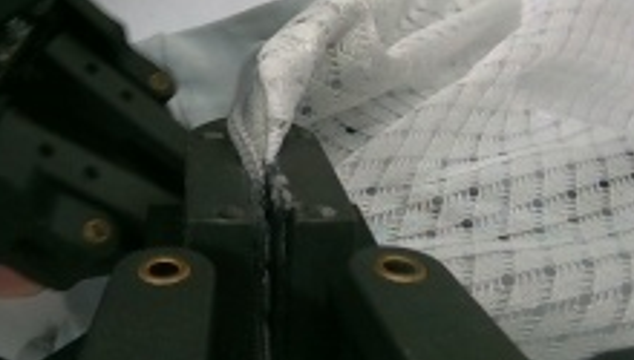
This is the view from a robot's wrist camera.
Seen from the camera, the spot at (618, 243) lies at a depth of 0.20 meters.
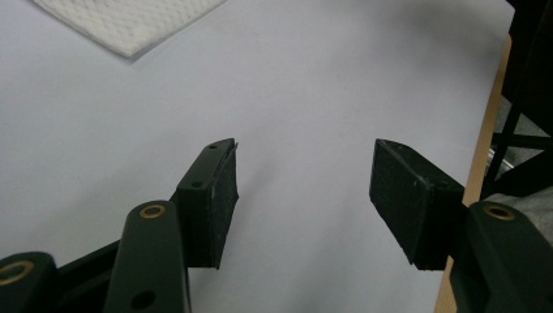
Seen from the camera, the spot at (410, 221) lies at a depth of 0.08 meters.
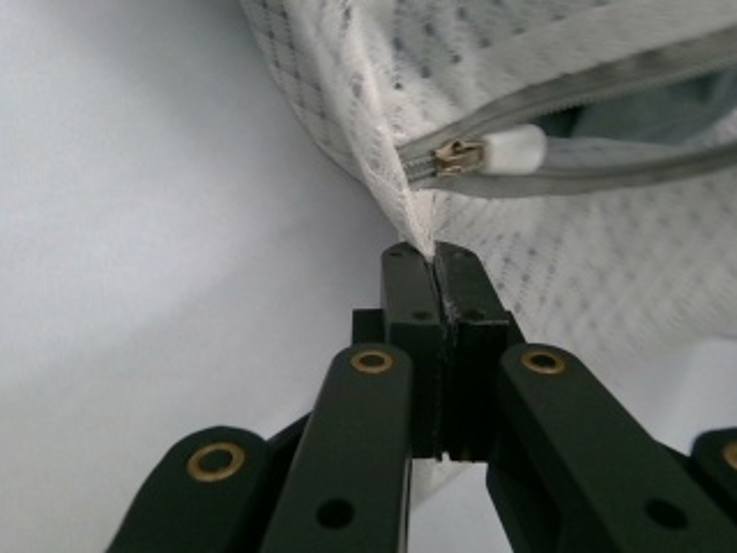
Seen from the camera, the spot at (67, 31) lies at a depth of 0.12 meters.
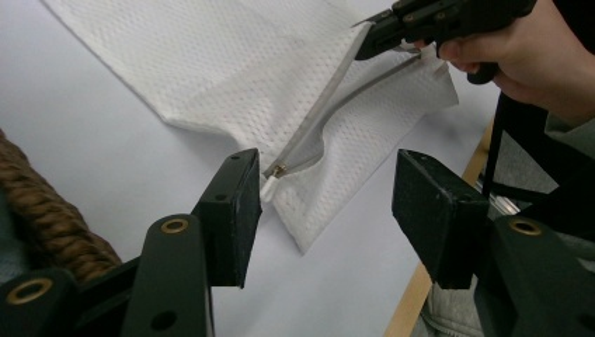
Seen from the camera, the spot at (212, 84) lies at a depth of 0.27 meters.
